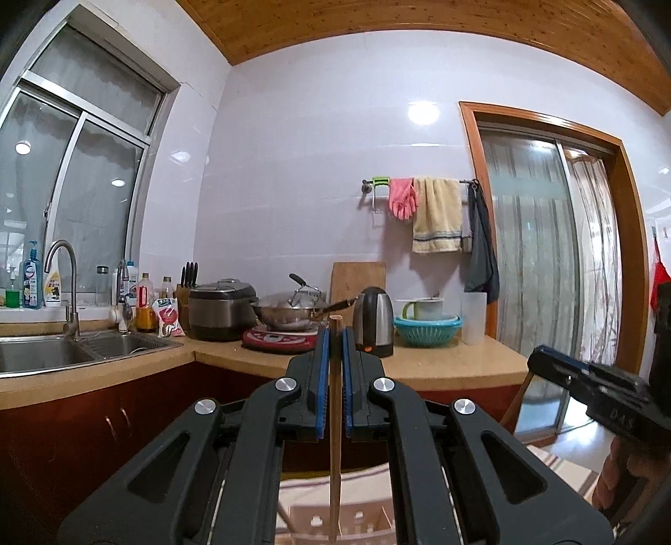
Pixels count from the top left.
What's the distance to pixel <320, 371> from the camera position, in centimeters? 8.8
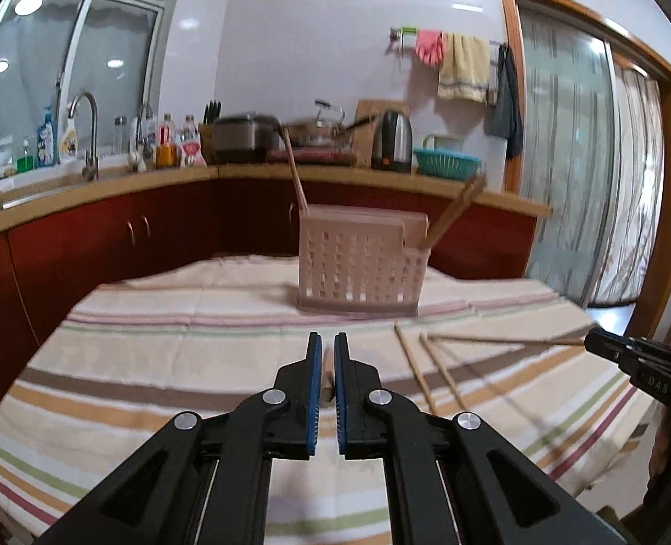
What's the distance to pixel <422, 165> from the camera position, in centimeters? 105.9
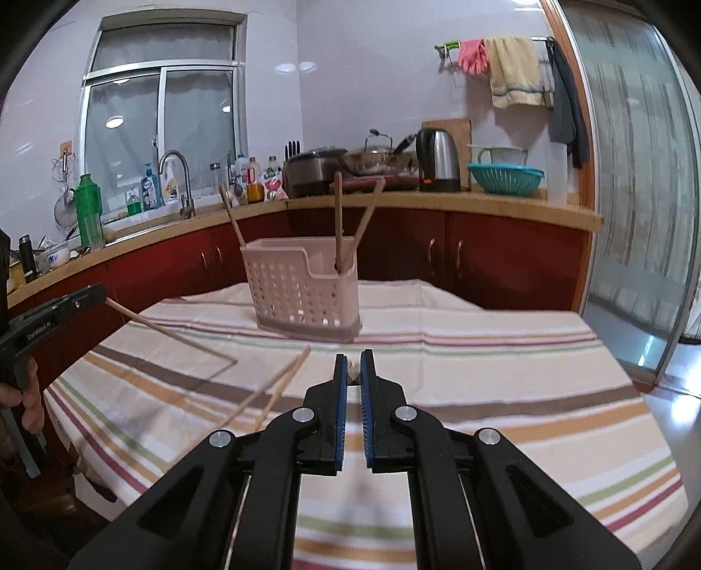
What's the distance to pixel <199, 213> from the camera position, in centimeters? 128.4
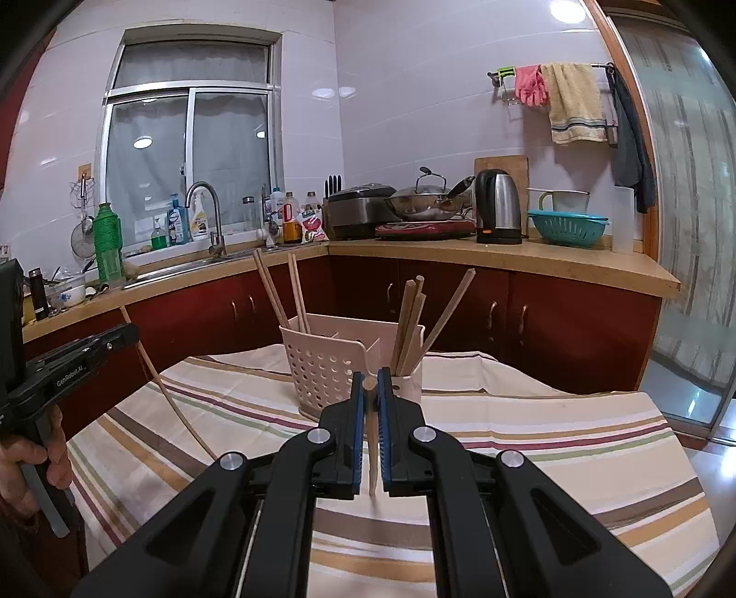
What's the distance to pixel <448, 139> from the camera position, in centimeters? 115.1
